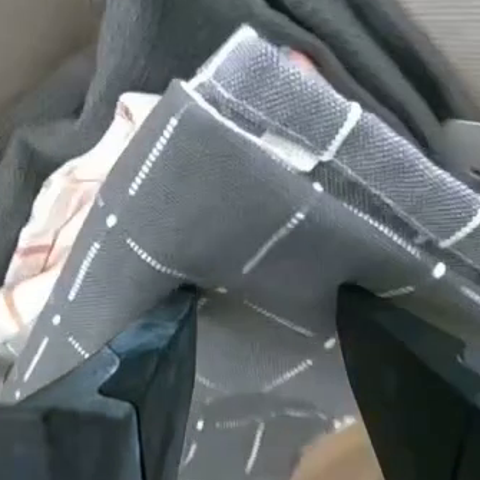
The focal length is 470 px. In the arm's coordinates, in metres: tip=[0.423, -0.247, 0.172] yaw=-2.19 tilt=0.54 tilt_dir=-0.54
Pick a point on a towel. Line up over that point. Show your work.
Towel: at (337, 221)
Going straight down, the gripper lands at: (262, 313)
Gap right in the image ~ 0.014 m
Gap up in the image ~ 0.018 m
Image right, in the arm's axes = (cos(yaw), sin(yaw)) = (cos(-2.19), sin(-2.19)) = (-0.580, -0.814)
Image up, in the arm's axes = (-sin(yaw), cos(yaw)) = (0.814, -0.580)
Move = gap right * image right + gap up * image up = 0.014 * (-0.580, -0.814) + 0.018 * (0.814, -0.580) = (0.007, -0.022) m
Target = tip + move = (0.423, -0.247) + (0.007, -0.022) = (0.430, -0.269) m
Distance to move = sqrt(0.007**2 + (-0.022)**2) = 0.023 m
Lined up before moving (within 0.02 m)? 0.023 >= 0.02, so no
